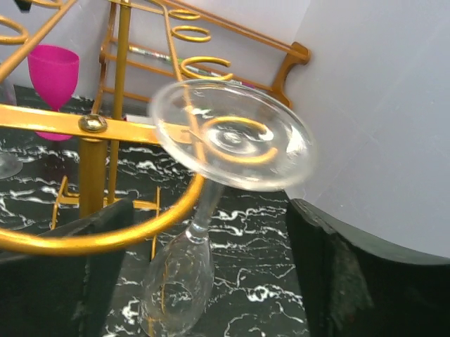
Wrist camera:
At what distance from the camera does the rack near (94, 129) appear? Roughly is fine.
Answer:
around 101 millimeters
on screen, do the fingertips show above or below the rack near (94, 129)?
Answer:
below
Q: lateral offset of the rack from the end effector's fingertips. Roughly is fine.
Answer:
40 millimeters to the left
